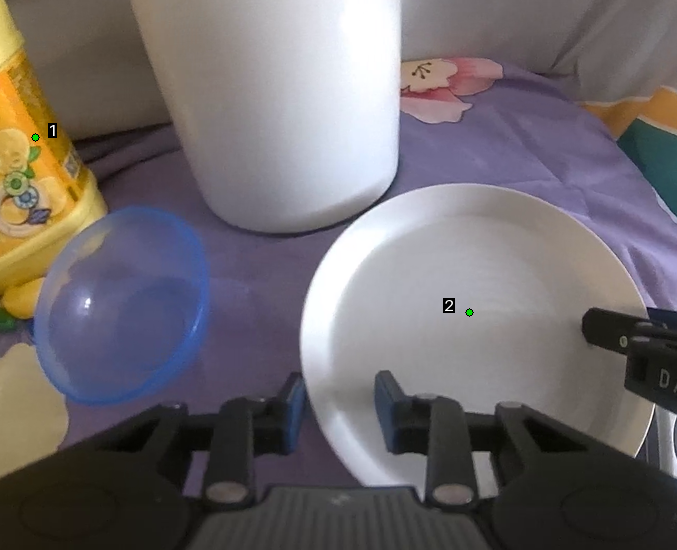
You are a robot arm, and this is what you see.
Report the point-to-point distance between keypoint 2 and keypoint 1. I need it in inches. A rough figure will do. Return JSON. {"answer_in": 10}
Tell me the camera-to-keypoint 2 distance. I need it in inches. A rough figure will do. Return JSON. {"answer_in": 8}
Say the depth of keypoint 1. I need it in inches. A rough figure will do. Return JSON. {"answer_in": 6}
